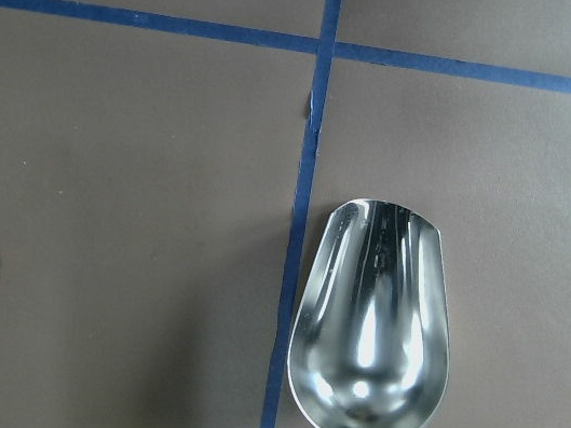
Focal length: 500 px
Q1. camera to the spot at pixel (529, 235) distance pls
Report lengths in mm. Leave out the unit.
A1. 336

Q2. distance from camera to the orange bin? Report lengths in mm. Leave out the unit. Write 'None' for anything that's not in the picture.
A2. None

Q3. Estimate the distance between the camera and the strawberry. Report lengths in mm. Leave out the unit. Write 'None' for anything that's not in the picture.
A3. None

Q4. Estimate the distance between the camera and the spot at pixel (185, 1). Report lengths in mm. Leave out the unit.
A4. 319

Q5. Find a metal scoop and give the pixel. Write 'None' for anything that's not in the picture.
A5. (370, 325)

